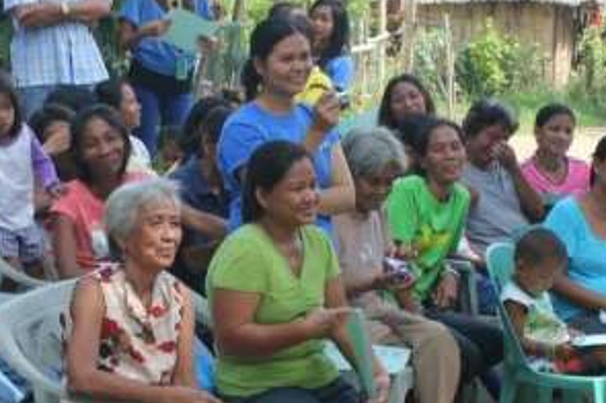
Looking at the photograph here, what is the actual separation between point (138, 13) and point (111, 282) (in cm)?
406

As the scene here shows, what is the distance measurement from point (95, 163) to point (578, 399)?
2199 millimetres

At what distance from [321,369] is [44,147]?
2.35 meters

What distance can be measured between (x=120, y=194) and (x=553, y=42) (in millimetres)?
28238

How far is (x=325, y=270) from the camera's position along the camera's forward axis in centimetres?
518

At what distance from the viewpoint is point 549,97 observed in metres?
28.3

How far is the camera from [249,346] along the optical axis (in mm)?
4917

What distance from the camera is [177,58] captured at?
28.2 feet

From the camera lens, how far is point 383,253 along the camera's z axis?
6.31 metres

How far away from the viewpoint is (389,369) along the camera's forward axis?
5791mm

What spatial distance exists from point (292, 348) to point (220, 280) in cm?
31

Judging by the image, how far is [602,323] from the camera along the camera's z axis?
21.5 ft

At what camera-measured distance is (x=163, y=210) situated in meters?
4.75

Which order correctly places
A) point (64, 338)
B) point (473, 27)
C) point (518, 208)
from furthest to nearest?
point (473, 27), point (518, 208), point (64, 338)

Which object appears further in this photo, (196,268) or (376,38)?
(376,38)

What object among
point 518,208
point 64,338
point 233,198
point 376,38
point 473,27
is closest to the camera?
point 64,338

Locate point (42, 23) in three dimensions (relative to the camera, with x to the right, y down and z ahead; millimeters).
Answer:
(-1257, -857, 8161)

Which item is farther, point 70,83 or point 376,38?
point 376,38

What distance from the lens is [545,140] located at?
7844 millimetres

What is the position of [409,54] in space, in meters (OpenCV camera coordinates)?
(1.41, -1.94, 22.58)

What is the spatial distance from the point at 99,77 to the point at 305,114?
262 cm

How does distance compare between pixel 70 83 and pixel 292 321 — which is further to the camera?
pixel 70 83

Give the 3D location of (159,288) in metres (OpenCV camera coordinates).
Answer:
(-0.41, 0.25, 4.82)
